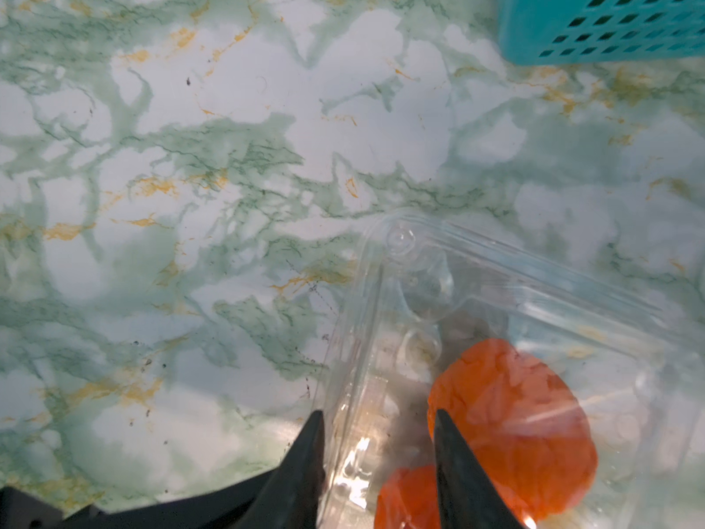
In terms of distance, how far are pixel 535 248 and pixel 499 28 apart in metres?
0.12

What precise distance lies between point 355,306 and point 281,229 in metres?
0.07

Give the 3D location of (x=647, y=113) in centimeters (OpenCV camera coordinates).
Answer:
(17.6, -8.4, 16.5)

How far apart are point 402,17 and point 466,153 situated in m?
0.09

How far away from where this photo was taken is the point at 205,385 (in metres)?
0.19

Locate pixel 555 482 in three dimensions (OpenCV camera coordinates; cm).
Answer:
(8.3, 8.3, 11.8)

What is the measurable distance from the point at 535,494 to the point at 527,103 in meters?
0.19

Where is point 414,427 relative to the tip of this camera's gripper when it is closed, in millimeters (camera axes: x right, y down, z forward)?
(31, 41, 79)

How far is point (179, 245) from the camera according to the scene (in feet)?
0.65

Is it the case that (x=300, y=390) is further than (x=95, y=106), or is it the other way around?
(x=95, y=106)

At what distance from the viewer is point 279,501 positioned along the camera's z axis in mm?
64

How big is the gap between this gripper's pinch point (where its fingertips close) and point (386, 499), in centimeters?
7.0

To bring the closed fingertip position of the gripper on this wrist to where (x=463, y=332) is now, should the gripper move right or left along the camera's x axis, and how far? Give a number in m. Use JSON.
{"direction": "right", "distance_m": 0.060}

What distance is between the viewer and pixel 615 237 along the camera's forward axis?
0.17 metres

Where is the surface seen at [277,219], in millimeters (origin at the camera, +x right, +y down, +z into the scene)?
(-47, -27, 191)

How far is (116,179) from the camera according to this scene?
20.6 centimetres

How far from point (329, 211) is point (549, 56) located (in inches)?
5.81

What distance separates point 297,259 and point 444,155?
110 millimetres

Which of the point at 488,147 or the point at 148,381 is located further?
the point at 148,381

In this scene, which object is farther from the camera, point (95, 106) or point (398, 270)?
point (95, 106)

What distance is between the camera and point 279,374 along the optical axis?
0.19m

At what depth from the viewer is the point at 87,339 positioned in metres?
0.20

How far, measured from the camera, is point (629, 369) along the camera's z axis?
162 mm

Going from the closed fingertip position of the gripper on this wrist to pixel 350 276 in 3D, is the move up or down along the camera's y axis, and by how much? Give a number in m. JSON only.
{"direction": "up", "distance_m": 0.042}

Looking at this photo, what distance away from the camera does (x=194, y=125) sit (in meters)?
0.20
